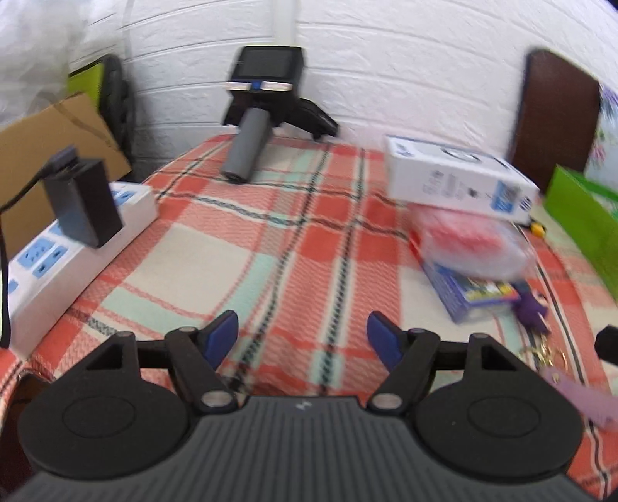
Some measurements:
Q1. Please report the distance between the lens and pixel (179, 81). A rough figure will do.
A1. ~16in

Q2. Find which of pixel (153, 305) and pixel (286, 234) lies farther from the camera.
A2. pixel (286, 234)

Q3. Is pixel (89, 268) in front of pixel (397, 112), as seen from the camera? (Y/N)
A3. Y

Q4. Is pixel (191, 307) more than 5in from where the picture was taken? (Y/N)
A4. Y

Q5. distance pixel (89, 268) and pixel (503, 286)
A rough figure will do.
A5. ~12in

Q6. I'd like to know the distance between pixel (397, 112) and pixel (153, 305). A rough figure will do.
A6. ~16in

